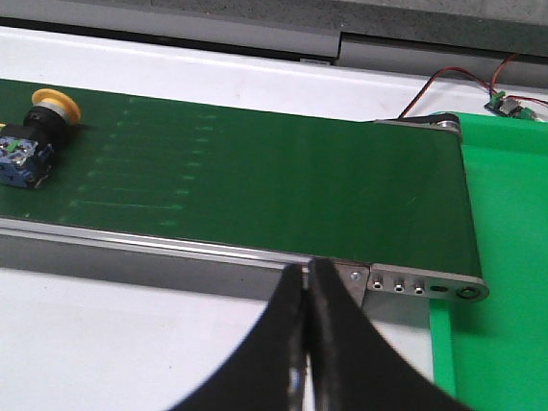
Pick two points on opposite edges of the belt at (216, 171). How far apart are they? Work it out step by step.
Physical size ≈ 32.3 cm
Edge pixels: (60, 152), (470, 204)
Size in the image = √((470 - 60)² + (204 - 152)²) = 413 px
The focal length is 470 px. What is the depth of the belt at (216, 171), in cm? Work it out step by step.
Depth = focal length · physical size / size in the image = 470 · 32.3 / 413 = 36.8 cm
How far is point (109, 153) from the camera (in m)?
0.379
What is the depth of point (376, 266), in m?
0.322
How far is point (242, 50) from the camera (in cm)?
60.9
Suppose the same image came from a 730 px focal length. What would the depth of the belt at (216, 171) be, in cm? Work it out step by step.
Depth = focal length · physical size / size in the image = 730 · 32.3 / 413 = 57.1 cm
